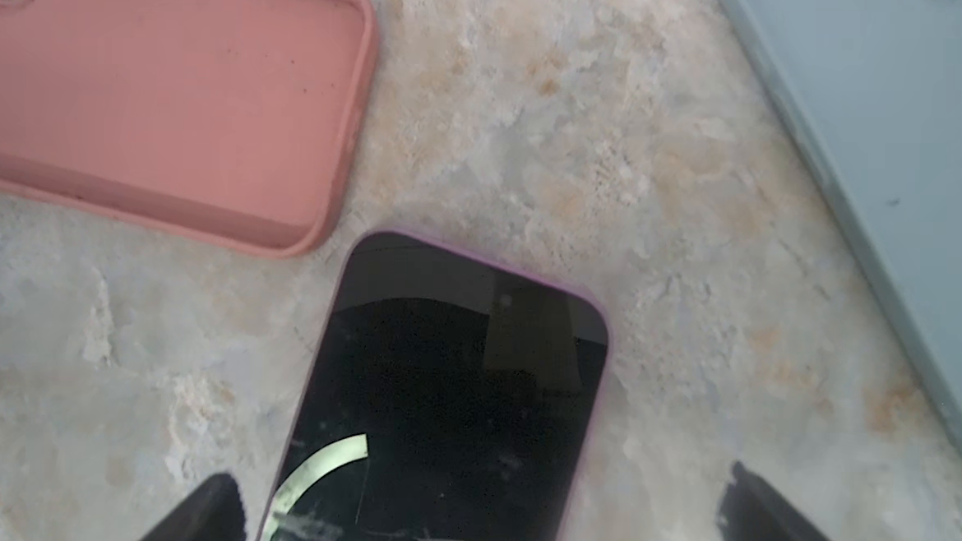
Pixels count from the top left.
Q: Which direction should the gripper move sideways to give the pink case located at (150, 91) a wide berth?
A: Right
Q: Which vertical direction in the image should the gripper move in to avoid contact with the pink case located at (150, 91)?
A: Down
